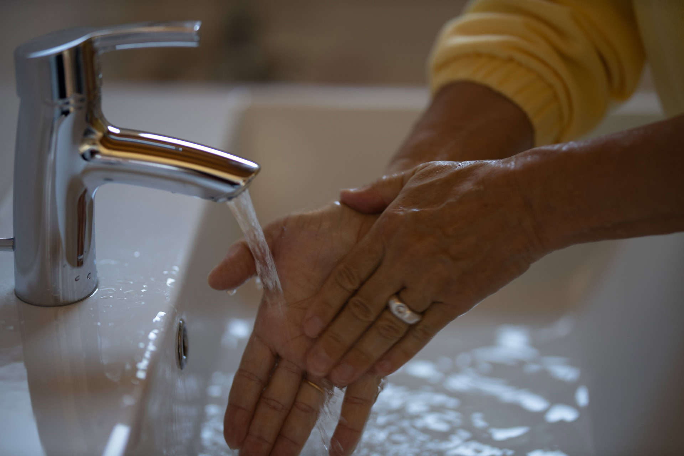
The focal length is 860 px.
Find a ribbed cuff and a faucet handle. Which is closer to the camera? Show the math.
Ribbed cuff: pixel (509, 88), depth ~ 66.4 cm
Faucet handle: pixel (81, 52), depth ~ 43.4 cm
Compare the depths: 43.4 < 66.4
Answer: faucet handle
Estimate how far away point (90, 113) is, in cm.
44.9
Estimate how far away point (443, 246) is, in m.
0.514
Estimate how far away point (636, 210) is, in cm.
48.3
